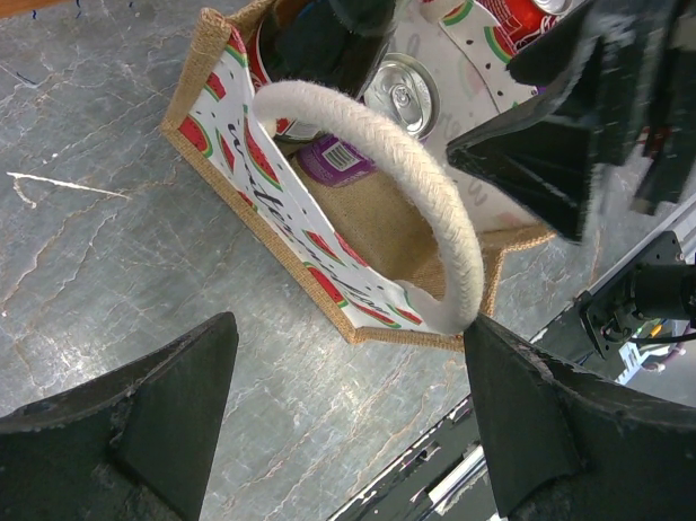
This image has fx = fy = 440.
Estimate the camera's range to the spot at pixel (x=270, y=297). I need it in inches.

13.3in

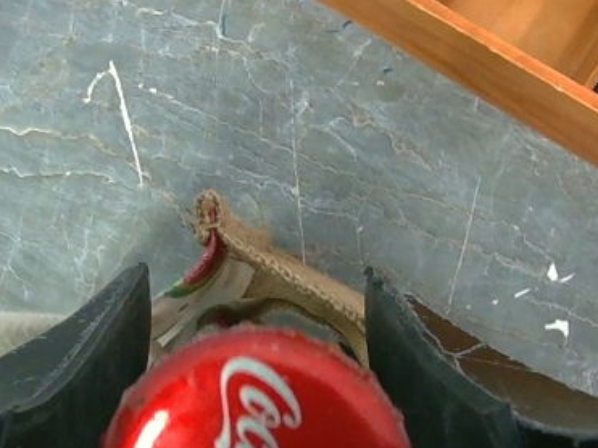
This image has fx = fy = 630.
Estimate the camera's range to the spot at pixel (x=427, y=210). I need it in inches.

12.0in

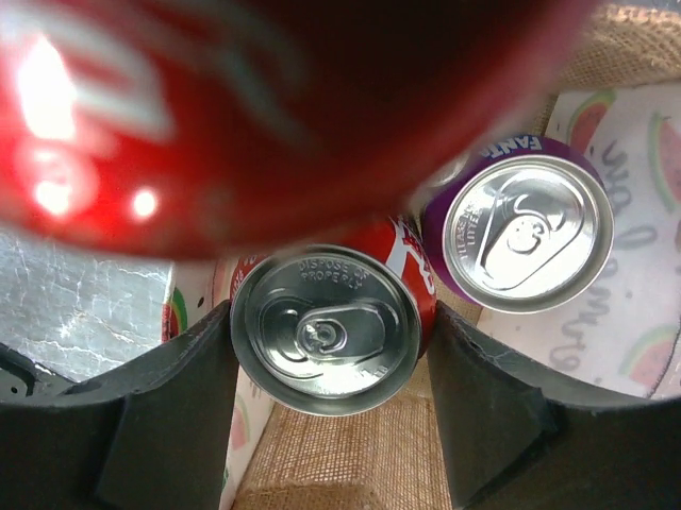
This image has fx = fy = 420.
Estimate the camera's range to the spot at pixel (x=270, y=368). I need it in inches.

4.5in

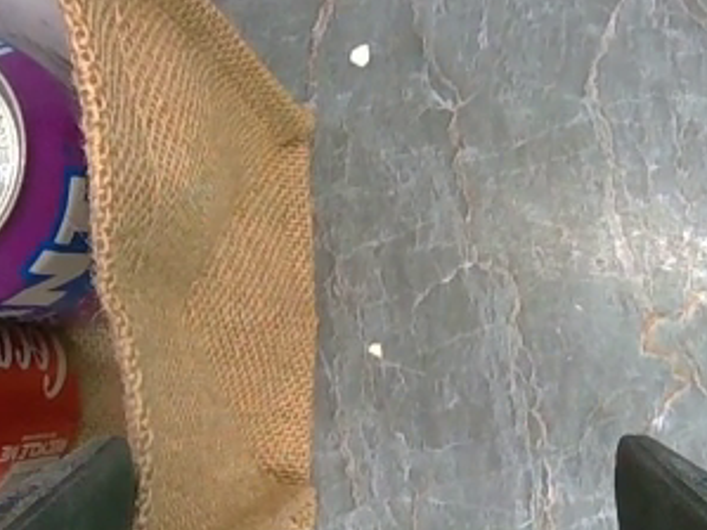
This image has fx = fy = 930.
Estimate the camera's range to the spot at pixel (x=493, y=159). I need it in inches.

11.9in

